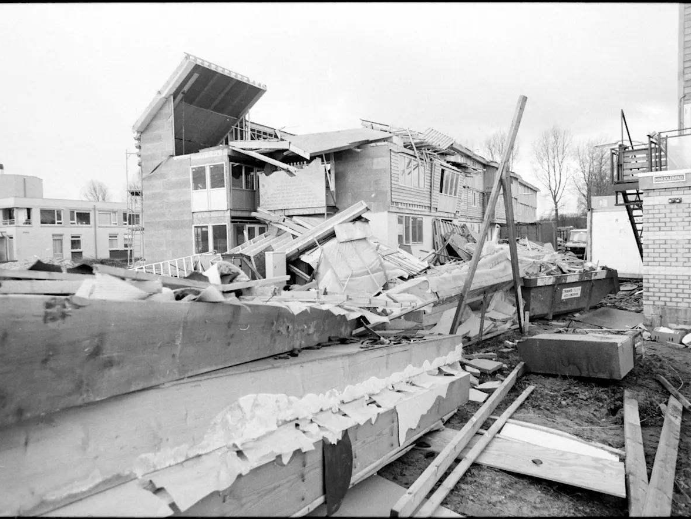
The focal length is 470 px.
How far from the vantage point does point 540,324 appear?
12.2 meters

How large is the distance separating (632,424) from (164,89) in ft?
67.2

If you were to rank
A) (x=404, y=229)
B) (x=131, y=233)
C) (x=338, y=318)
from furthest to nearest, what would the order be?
(x=131, y=233) > (x=404, y=229) > (x=338, y=318)

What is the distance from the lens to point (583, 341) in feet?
22.9

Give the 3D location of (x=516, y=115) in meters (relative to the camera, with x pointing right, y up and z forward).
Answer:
(3.16, 2.66, 8.66)

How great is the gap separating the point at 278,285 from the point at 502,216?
3023cm

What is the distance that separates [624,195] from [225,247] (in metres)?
15.0

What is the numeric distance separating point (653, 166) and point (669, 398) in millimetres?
9251

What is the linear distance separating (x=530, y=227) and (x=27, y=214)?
1575 inches

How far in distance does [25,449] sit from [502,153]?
873 cm

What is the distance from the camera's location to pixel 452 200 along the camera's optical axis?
25.5 metres

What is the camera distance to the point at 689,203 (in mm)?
11014

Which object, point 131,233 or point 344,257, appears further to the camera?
point 131,233

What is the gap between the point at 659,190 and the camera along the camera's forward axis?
450 inches

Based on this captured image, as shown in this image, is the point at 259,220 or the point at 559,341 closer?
the point at 559,341

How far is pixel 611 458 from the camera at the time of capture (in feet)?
15.7

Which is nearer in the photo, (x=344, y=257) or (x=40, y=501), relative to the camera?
(x=40, y=501)

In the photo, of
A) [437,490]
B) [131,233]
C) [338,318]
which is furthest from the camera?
[131,233]

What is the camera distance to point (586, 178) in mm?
42130

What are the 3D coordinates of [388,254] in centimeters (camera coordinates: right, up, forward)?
(137, 15, 1477)

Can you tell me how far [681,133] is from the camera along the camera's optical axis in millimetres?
12904

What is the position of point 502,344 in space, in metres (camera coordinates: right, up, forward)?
(3.33, -1.79, 9.91)

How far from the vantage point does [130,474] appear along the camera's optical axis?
258 centimetres
